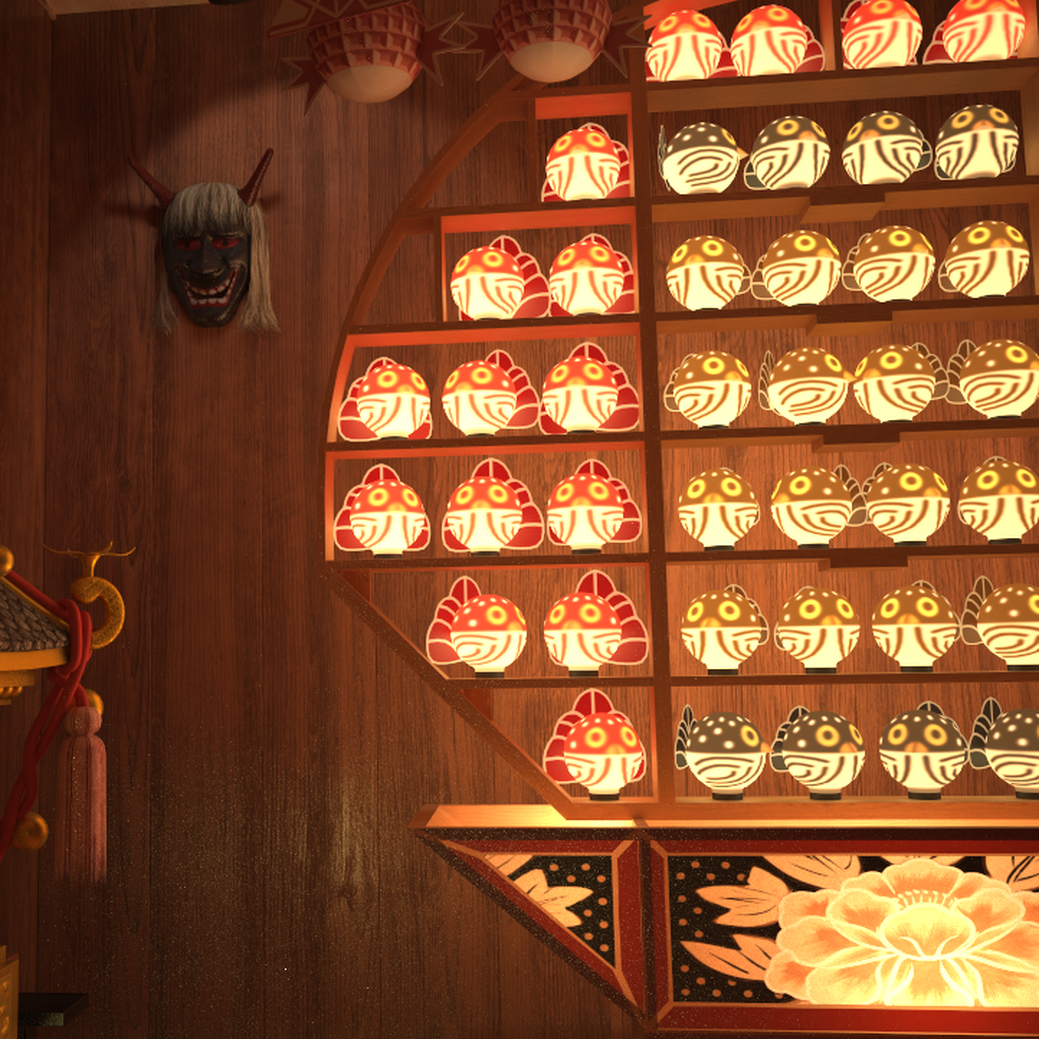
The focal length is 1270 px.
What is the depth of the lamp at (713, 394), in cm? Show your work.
Endpoints: (664, 390), (752, 390)
Actual span ≈ 16.2 cm
Apparent span = 752 − 664 = 88 px
Depth = focal length × actual span / apparent span = 1270 × 16.2 / 88 = 233.8 cm
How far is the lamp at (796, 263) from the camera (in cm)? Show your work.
Endpoints: (753, 273), (840, 273)
Actual span ≈ 16.2 cm
Apparent span = 840 − 753 = 87 px
Depth = focal length × actual span / apparent span = 1270 × 16.2 / 87 = 236.5 cm
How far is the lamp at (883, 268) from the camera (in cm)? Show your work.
Endpoints: (844, 264), (935, 264)
Actual span ≈ 16.8 cm
Apparent span = 935 − 844 = 91 px
Depth = focal length × actual span / apparent span = 1270 × 16.8 / 91 = 234.5 cm
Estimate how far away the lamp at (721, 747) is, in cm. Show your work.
Endpoints: (675, 749), (769, 749)
Actual span ≈ 16.7 cm
Apparent span = 769 − 675 = 94 px
Depth = focal length × actual span / apparent span = 1270 × 16.7 / 94 = 225.6 cm
